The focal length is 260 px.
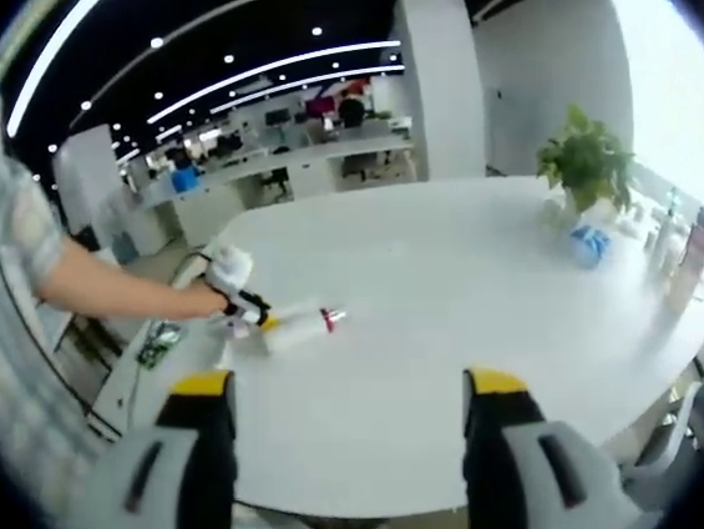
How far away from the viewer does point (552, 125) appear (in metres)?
1.689

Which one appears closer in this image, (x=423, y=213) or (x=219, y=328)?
(x=219, y=328)

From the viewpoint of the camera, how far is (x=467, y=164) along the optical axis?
98.93 inches

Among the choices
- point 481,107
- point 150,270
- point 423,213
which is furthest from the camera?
point 150,270

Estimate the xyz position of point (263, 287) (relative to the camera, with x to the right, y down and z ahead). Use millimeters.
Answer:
(-224, 59, 634)

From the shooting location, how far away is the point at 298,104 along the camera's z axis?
14.617ft

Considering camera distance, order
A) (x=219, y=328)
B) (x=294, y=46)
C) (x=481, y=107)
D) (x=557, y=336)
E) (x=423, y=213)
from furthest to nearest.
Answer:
(x=294, y=46), (x=481, y=107), (x=423, y=213), (x=219, y=328), (x=557, y=336)

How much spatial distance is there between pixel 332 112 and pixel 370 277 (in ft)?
15.632

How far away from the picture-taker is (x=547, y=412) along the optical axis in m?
0.245

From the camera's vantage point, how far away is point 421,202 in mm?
926

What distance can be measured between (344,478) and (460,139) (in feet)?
9.477

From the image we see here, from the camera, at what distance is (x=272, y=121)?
460.9 cm

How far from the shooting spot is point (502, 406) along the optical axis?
0.064m

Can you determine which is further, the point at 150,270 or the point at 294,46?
the point at 294,46

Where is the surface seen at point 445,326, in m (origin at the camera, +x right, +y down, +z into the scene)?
(0.165, 0.110, 0.433)

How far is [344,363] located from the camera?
40.7 centimetres

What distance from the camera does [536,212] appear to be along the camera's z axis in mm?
726

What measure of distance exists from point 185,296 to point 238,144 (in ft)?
17.671

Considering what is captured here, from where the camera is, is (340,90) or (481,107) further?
(340,90)

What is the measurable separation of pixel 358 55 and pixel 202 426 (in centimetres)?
573.6

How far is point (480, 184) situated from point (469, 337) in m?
0.868

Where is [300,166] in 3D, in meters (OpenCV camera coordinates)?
(-0.489, -0.936, 2.342)

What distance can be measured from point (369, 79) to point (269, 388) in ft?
18.050
